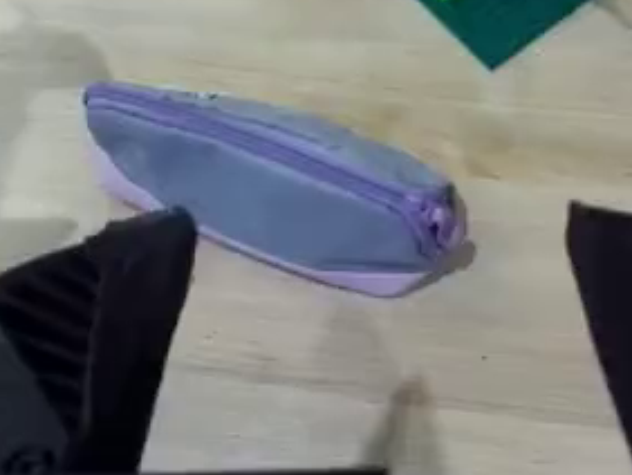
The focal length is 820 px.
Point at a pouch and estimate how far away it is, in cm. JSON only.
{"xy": [308, 196], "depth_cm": 41.0}
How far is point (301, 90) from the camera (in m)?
0.533
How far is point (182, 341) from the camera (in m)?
0.470
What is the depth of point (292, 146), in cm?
40.6
